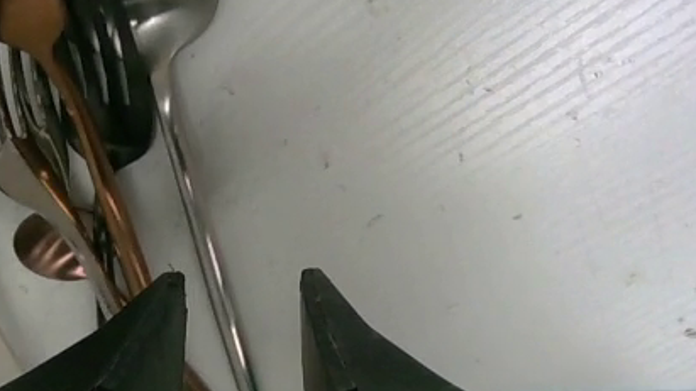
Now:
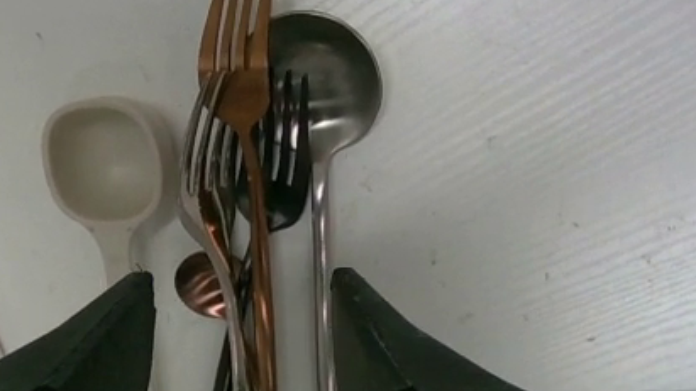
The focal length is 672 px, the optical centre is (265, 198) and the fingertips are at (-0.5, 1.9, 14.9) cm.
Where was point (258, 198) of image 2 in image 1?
[90, 133]
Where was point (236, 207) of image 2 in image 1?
[67, 146]
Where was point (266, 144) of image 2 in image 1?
[83, 60]
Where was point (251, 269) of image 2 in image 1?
[104, 219]
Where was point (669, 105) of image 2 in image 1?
out of view
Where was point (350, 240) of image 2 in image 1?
[220, 158]
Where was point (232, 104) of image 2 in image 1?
[17, 20]
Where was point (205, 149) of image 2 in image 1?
[0, 86]
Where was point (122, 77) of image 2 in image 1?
out of view
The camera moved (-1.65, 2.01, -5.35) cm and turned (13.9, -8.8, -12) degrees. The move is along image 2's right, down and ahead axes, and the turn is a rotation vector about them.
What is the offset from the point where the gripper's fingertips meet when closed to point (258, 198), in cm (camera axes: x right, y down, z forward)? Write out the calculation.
Match in image 1: (90, 133)
Lens distortion: small
Without the rotation = (90, 133) rotated by (-13.9, 8.8, 12) degrees = (196, 272)
Parallax in y = 272 - 198 = 74 px
Pixels from centre = 272 - 198 = 74 px
Depth = (focal length * move down - pixels from centre * move ahead) / parallax = (672 * 2.01 - 74 * (-5.35)) / 74 = (1350.72 - (-395.9)) / 74 = 1746.62 / 74 = 23.6 cm
Right of the camera = (x - centre x) * depth / focal length = (258 - 265) * 23.6 / 672 = -0.2 cm
Down from the camera = (y - centre y) * depth / focal length = (198 - 198) * 23.6 / 672 = 0.0 cm
Offset = (right, down, depth) - fingertips = (-0.2, 0.0, 23.6) - (-0.5, 1.9, 14.9) = (0.3, -1.9, 8.7) cm
Between the fingers? no
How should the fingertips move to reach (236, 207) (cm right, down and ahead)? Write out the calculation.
Match in image 1: (67, 146)
Lens distortion: small
Without the rotation = (67, 146) rotated by (-13.9, 8.8, 12) degrees = (172, 280)
Parallax in y = 280 - 207 = 73 px
Pixels from centre = 280 - 198 = 82 px
Depth = (focal length * move down - pixels from centre * move ahead) / parallax = (672 * 2.01 - 82 * (-5.35)) / 73 = (1350.72 - (-438.7)) / 73 = 1789.42 / 73 = 24.5 cm
Right of the camera = (x - centre x) * depth / focal length = (236 - 265) * 24.5 / 672 = -1.1 cm
Down from the camera = (y - centre y) * depth / focal length = (207 - 198) * 24.5 / 672 = 0.3 cm
Offset = (right, down, depth) - fingertips = (-1.1, 0.3, 24.5) - (-0.5, 1.9, 14.9) = (-0.6, -1.6, 9.6) cm
Between the fingers? no
